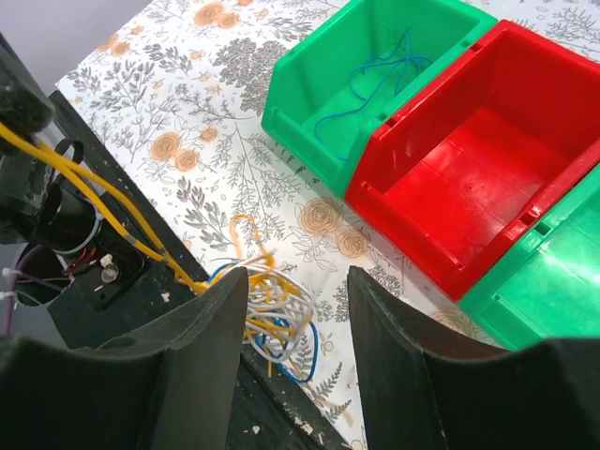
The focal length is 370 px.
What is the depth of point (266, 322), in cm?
31.5
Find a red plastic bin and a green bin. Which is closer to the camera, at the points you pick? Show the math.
Red plastic bin: at (457, 175), depth: about 32.3 cm
Green bin: at (309, 91), depth: about 36.3 cm
Depths: 32.3 < 36.3
Closer: red plastic bin
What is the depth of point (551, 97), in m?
0.279
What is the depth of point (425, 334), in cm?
8.1
